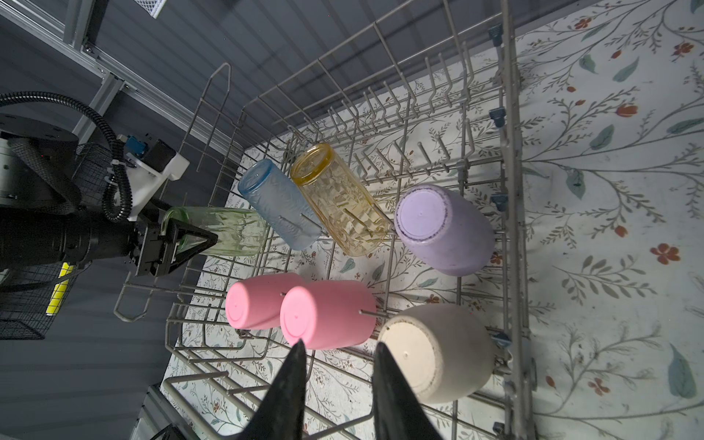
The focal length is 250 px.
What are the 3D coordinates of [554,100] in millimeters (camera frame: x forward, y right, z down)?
(318, 276, -139)

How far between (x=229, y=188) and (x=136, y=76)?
385 mm

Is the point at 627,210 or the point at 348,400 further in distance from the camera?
the point at 348,400

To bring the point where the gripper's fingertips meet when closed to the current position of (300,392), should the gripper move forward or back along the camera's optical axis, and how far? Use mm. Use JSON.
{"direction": "back", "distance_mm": 23}

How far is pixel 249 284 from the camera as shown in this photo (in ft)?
1.139

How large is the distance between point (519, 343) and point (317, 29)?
54.9 centimetres

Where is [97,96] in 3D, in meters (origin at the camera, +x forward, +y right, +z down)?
(0.636, -0.631, -0.287)

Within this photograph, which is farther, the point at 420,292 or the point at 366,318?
the point at 420,292

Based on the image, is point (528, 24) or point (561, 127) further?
point (528, 24)

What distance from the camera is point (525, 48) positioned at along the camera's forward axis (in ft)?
1.208

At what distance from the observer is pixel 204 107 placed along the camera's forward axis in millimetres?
757

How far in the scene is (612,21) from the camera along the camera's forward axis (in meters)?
0.309

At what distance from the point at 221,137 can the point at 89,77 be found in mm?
340

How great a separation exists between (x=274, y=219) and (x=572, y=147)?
1.314ft

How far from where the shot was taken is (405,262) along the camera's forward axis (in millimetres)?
365

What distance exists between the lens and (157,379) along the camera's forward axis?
2.351ft

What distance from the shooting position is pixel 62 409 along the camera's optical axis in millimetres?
573

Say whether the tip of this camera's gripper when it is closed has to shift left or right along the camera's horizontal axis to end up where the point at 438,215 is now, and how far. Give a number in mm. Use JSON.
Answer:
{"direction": "right", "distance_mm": 80}

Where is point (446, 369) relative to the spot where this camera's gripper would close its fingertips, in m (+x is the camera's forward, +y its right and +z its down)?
(0.074, 0.072, 0.048)

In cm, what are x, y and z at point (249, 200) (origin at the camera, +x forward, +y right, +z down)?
(37.4, -13.9, -2.2)

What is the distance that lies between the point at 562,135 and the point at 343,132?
0.374 meters

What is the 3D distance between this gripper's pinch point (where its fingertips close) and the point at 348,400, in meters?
0.312

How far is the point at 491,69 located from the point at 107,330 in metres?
1.012

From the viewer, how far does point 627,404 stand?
0.663 feet

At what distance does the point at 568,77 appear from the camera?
31.6 centimetres

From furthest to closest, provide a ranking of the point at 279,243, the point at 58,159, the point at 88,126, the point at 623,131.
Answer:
the point at 88,126
the point at 279,243
the point at 623,131
the point at 58,159

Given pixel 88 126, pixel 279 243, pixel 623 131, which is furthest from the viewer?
pixel 88 126
